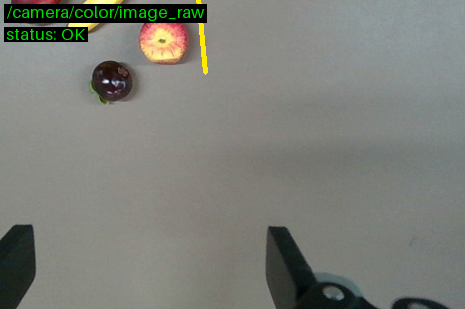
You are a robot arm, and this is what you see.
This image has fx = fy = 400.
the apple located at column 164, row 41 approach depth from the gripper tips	39.4 cm.
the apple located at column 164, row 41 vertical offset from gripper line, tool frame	10.7 cm up.
